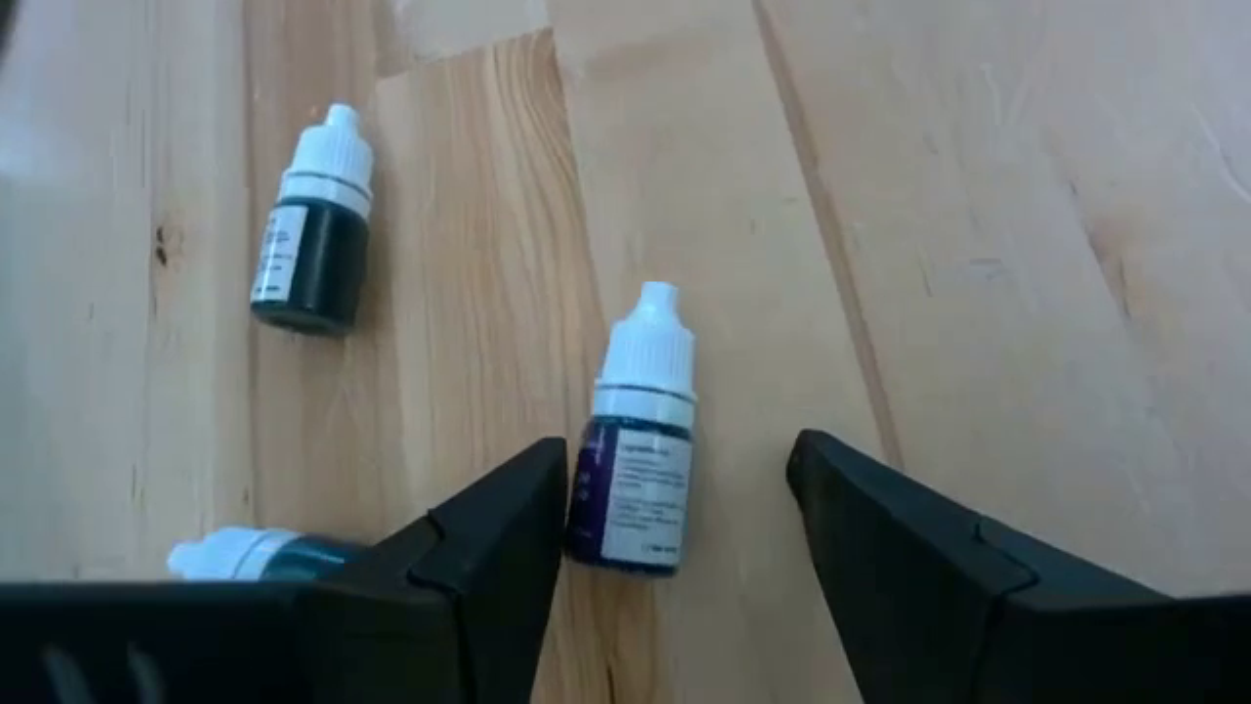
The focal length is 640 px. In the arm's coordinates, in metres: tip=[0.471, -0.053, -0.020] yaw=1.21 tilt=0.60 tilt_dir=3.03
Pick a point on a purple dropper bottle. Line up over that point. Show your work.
Purple dropper bottle: at (636, 460)
Where the gripper would land: (687, 469)
Error right in the picture ~ -0.007 m
Error up in the picture ~ 0.001 m
Picture right, in the arm's axes = (cos(yaw), sin(yaw)) = (cos(1.21), sin(1.21)) = (0.353, 0.936)
Picture up, in the arm's axes = (-sin(yaw), cos(yaw)) = (-0.936, 0.353)
Move = error right * picture right + error up * picture up = -0.007 * (0.353, 0.936) + 0.001 * (-0.936, 0.353) = (-0.003, -0.006) m
Target = tip + move = (0.471, -0.053) + (-0.003, -0.006) = (0.468, -0.059) m
Distance to move = sqrt((-0.003)**2 + (-0.006)**2) = 0.007 m
Lined up before the move (within 0.02 m)? 0.007 < 0.02, so yes
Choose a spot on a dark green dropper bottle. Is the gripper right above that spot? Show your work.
Dark green dropper bottle: at (313, 216)
Where the gripper would land: (687, 469)
Error right in the picture ~ -0.063 m
Error up in the picture ~ 0.043 m
Picture right, in the arm's axes = (cos(yaw), sin(yaw)) = (cos(1.21), sin(1.21)) = (0.353, 0.936)
Picture up, in the arm's axes = (-sin(yaw), cos(yaw)) = (-0.936, 0.353)
Move = error right * picture right + error up * picture up = -0.063 * (0.353, 0.936) + 0.043 * (-0.936, 0.353) = (-0.062, -0.044) m
Target = tip + move = (0.471, -0.053) + (-0.062, -0.044) = (0.409, -0.097) m
Distance to move = sqrt((-0.062)**2 + (-0.044)**2) = 0.076 m
Lined up (within 0.02 m)? 0.076 >= 0.02, so no
